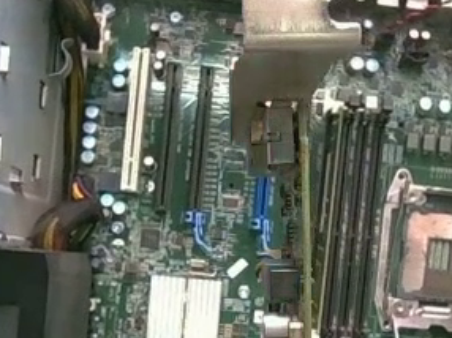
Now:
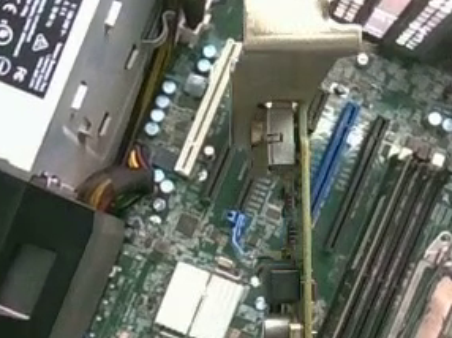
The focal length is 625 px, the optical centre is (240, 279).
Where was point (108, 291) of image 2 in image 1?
[93, 324]
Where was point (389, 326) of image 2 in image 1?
[374, 276]
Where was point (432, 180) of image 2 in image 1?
[373, 124]
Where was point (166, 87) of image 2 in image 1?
[89, 112]
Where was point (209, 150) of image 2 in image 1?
[149, 161]
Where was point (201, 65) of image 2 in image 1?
[116, 81]
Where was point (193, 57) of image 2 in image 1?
[107, 76]
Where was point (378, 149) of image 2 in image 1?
[311, 109]
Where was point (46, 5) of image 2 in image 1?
out of view
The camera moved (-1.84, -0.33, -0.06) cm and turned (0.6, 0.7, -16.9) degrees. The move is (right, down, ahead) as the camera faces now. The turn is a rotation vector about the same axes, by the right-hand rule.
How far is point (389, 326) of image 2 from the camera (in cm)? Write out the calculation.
Same point in image 1: (374, 276)
Lens distortion: small
Without the rotation = (374, 276) rotated by (-0.6, -0.7, 16.9) degrees = (360, 320)
Parallax in x = 360 − 389 = -29 px
Pixels from centre = 360 − 240 = 120 px
Depth = (focal length × move right − pixels from centre × move ahead) ÷ parallax = (625 × (-1.84) − 120 × (-0.06)) ÷ (-29) = (-1150 − (-7.2)) ÷ (-29) = -1142.8 ÷ (-29) = 39.4 cm
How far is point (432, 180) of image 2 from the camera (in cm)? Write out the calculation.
Same point in image 1: (373, 124)
Lens distortion: small
Without the rotation = (373, 124) rotated by (-0.6, -0.7, 16.9) degrees = (403, 175)
Parallax in x = 403 − 432 = -29 px
Pixels from centre = 403 − 240 = 163 px
Depth = (focal length × move right − pixels from centre × move ahead) ÷ parallax = (625 × (-1.84) − 163 × (-0.06)) ÷ (-29) = (-1150 − (-9.78)) ÷ (-29) = -1140.22 ÷ (-29) = 39.3 cm
